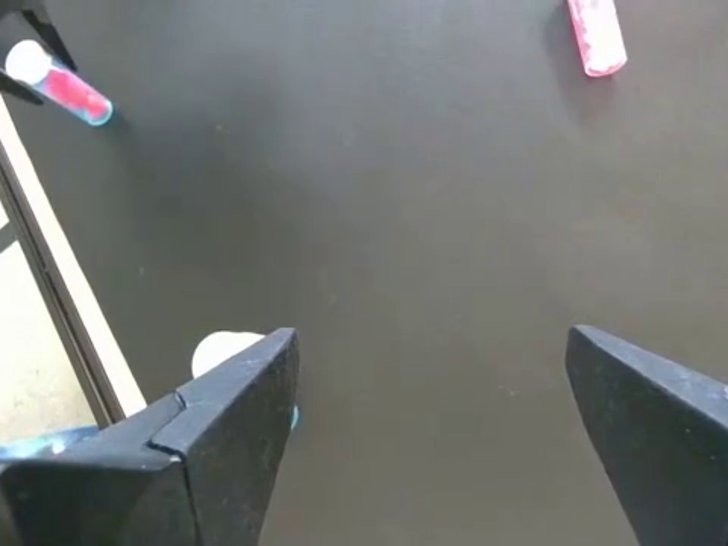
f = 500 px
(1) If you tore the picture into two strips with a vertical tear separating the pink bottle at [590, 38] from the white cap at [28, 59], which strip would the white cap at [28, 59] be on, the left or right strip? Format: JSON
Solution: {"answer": "left"}
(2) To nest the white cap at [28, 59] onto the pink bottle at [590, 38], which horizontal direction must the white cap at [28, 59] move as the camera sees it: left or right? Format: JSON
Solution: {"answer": "right"}
